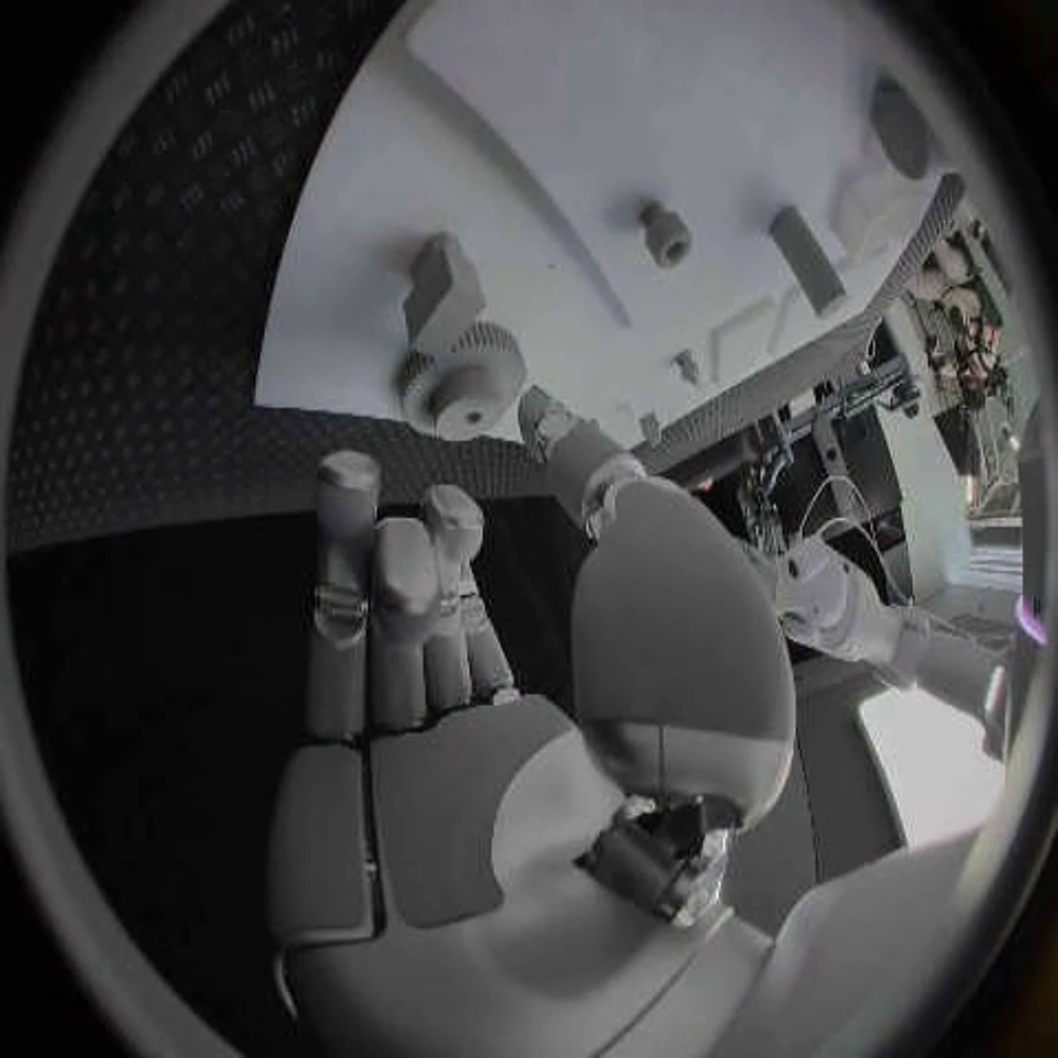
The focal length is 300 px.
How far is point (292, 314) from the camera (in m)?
0.069
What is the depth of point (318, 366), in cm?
9.4
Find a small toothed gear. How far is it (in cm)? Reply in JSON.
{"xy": [461, 395], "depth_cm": 11.6}
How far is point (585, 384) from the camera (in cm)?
19.0
